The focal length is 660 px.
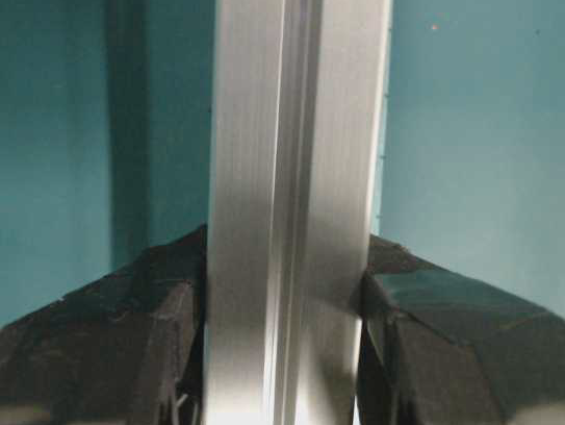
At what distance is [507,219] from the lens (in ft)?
0.690

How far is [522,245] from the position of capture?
212 mm

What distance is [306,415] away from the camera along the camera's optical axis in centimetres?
12.5

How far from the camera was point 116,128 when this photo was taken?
201 mm

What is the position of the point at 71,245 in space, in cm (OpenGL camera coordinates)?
(-6.6, -1.0, -20.9)

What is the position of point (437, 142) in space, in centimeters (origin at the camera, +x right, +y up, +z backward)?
(4.8, 2.2, -20.6)

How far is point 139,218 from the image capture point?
20.7cm

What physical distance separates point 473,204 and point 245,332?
0.113 m

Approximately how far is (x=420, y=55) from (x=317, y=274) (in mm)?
105

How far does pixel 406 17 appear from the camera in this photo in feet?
0.645

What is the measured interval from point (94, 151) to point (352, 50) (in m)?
0.113

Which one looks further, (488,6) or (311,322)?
(488,6)

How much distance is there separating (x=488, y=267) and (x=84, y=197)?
5.11 inches

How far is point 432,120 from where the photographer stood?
0.204 metres

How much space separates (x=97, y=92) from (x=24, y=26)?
28mm

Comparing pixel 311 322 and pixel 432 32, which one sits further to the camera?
pixel 432 32

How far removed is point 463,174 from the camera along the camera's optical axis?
208mm

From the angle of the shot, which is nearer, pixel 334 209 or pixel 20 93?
pixel 334 209

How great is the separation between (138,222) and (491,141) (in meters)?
0.112

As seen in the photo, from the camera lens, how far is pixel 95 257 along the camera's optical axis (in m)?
0.210

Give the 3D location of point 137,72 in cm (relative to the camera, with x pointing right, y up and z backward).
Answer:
(-4.3, 4.1, -19.7)
